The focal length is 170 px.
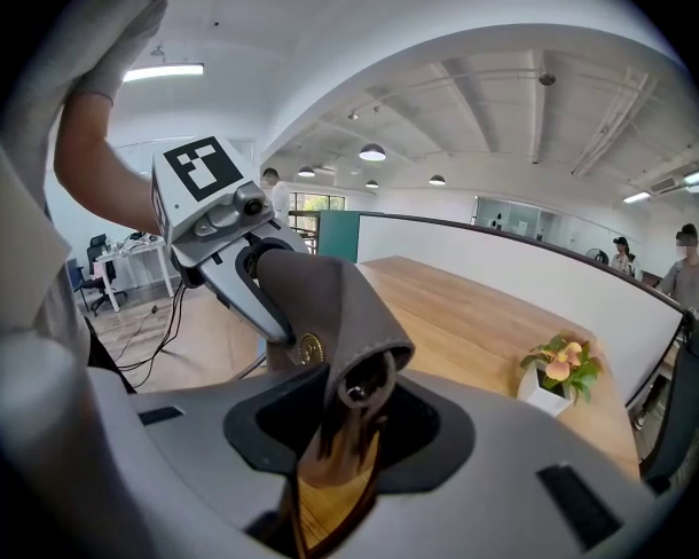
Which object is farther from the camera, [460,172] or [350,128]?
[460,172]

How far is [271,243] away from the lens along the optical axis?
0.16m

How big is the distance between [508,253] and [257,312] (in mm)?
861

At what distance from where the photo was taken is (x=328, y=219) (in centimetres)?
151.9

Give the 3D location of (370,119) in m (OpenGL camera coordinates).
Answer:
(0.490, 3.972, -3.370)

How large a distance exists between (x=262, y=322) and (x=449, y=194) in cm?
667.1

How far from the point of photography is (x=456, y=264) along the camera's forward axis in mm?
753

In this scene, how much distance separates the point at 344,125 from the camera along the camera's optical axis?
362.2 cm

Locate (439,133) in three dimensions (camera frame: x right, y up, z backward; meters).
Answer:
(2.386, 3.958, -3.498)

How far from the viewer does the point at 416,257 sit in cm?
91.8

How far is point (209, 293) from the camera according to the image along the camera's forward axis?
1.432 ft

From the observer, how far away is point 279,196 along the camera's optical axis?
2045 millimetres

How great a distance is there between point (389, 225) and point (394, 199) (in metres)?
5.79

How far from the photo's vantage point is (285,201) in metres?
2.13

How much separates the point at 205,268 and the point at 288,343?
88 millimetres

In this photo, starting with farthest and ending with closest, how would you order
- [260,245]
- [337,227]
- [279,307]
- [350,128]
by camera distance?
[350,128], [337,227], [260,245], [279,307]

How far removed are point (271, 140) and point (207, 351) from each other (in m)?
3.44

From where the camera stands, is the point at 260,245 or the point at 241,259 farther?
the point at 260,245

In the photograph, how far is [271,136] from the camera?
2.36m

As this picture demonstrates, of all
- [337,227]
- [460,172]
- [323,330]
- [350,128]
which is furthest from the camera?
[460,172]

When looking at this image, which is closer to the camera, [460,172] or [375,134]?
[375,134]

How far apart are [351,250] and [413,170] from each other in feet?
19.48

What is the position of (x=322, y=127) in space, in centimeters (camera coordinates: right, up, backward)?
(-75.7, 408.1, -375.9)
